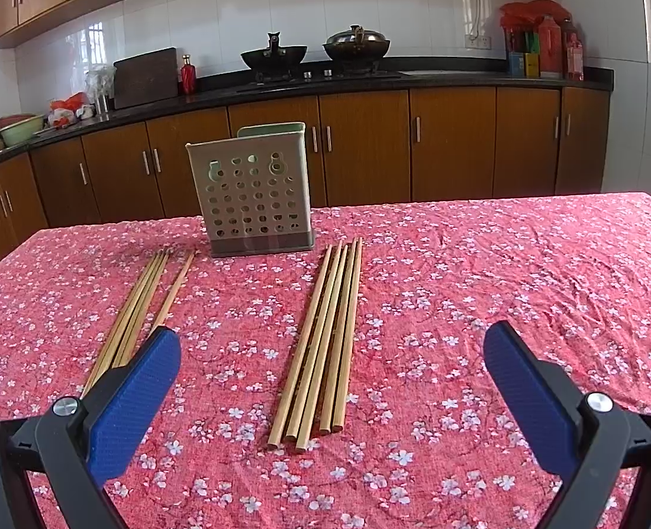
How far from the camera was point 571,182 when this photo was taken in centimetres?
157.4

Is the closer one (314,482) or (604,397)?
(604,397)

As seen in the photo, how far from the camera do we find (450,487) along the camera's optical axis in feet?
0.576

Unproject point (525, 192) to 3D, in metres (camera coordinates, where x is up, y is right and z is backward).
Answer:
(0.339, 0.999, -1.601)

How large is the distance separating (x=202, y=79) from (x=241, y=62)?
243 mm

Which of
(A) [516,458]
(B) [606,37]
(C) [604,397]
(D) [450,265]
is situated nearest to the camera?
(C) [604,397]

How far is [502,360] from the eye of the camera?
0.325 ft

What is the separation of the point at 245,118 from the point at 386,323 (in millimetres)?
1301

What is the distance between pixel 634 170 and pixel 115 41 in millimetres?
2983

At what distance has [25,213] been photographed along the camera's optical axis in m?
1.378

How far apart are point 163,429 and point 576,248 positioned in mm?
476

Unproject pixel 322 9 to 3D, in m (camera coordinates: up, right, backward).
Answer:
(1.355, -0.024, -1.615)

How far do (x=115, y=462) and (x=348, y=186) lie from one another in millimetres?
1545

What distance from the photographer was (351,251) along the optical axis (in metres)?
0.416

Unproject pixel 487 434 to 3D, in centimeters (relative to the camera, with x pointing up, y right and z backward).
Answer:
(-11.3, 10.3, -20.2)

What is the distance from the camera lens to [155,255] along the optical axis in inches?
17.50

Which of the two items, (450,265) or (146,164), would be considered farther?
(146,164)

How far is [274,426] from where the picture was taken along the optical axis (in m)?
0.223

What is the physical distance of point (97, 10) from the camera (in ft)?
4.880

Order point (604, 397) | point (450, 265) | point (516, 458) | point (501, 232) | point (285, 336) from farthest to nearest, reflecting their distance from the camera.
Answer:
point (501, 232) > point (450, 265) > point (285, 336) > point (516, 458) > point (604, 397)

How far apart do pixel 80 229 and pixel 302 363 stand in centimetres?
52.1

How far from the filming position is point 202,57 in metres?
1.713
